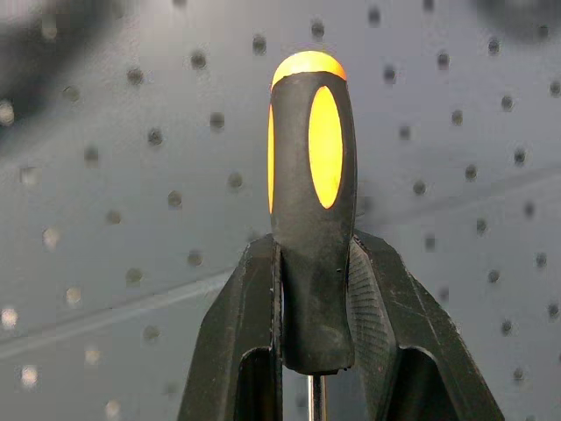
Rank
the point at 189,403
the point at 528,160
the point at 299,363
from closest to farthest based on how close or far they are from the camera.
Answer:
1. the point at 189,403
2. the point at 299,363
3. the point at 528,160

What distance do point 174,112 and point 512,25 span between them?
14.5 centimetres

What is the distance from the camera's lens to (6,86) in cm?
12.3

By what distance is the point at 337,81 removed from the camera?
3.45 inches

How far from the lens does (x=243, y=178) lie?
0.433 feet

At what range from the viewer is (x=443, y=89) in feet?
0.455

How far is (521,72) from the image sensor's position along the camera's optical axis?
14.4cm

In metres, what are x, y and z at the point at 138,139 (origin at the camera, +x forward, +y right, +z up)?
(0.126, -0.052, 0.027)

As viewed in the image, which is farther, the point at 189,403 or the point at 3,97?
the point at 3,97

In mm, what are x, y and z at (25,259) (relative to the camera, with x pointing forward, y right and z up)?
(125, -94, -17)

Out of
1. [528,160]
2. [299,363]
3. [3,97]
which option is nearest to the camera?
[299,363]

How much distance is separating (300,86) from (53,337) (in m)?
0.126

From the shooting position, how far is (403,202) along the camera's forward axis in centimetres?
14.0

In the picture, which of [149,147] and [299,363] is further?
[149,147]

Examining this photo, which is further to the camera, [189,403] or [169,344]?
[169,344]

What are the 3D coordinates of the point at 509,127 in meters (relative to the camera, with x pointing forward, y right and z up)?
(0.144, 0.098, 0.036)

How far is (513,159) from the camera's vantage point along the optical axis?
145 millimetres

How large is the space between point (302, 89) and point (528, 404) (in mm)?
172

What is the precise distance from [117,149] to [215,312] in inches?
3.37

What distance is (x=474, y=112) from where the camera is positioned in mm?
141

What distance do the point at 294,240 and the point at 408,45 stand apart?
103 mm

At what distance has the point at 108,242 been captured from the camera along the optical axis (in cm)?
12.7
